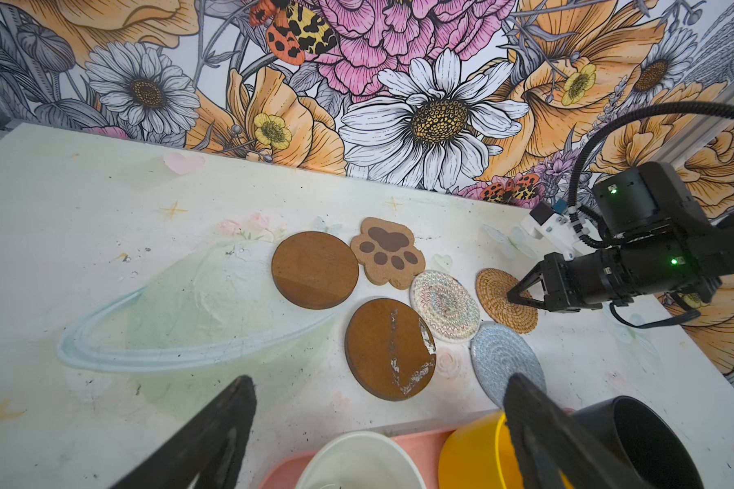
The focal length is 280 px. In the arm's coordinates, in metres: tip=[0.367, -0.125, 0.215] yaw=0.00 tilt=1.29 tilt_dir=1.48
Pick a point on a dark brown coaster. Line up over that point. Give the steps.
Dark brown coaster: at (390, 343)
Spot straight below the gripper: (327, 455)
Offset right in the picture ≈ 0.074 m
Offset up in the picture ≈ 0.116 m
Picture right, in the arm's axes = (cos(yaw), sin(yaw)) = (cos(0.00), sin(0.00)) = (1.000, 0.000)
Picture up, in the arm's axes = (-sin(yaw), cos(yaw)) = (0.000, 1.000)
Move = offset right · picture right + offset up · picture up = 0.074 · (1.000, 0.000) + 0.116 · (0.000, 1.000) = (0.074, 0.116) m
New position = tip + move = (0.367, -0.125) + (0.074, 0.116) = (0.441, -0.009) m
Distance to move = √(0.074² + 0.116²) = 0.138 m
Already lined up (within 0.02 m)? 0.138 ≥ 0.02, so no
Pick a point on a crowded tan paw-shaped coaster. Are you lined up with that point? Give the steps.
Crowded tan paw-shaped coaster: at (387, 253)
Spot straight below the gripper: (327, 455)
Offset right in the picture ≈ 0.075 m
Offset up in the picture ≈ 0.251 m
Picture right, in the arm's axes = (cos(yaw), sin(yaw)) = (cos(0.00), sin(0.00)) = (1.000, 0.000)
Picture up, in the arm's axes = (-sin(yaw), cos(yaw)) = (0.000, 1.000)
Move = offset right · picture right + offset up · picture up = 0.075 · (1.000, 0.000) + 0.251 · (0.000, 1.000) = (0.075, 0.251) m
New position = tip + move = (0.367, -0.125) + (0.075, 0.251) = (0.442, 0.126) m
Distance to move = √(0.075² + 0.251²) = 0.262 m
Lined up (within 0.02 m)? 0.262 ≥ 0.02, so no
